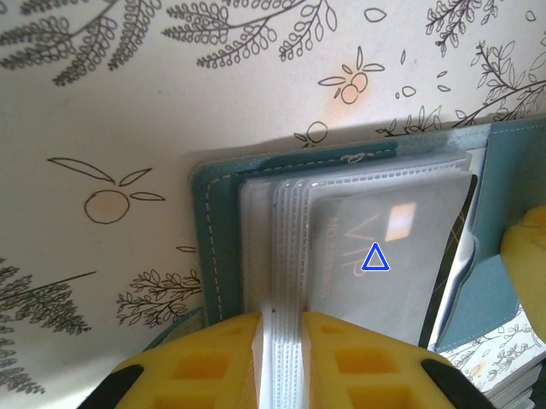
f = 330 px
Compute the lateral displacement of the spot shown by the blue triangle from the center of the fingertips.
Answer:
right: 0.028 meters
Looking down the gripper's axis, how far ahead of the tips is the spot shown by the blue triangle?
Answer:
around 0.014 meters
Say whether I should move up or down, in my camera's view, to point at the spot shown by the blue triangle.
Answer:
up
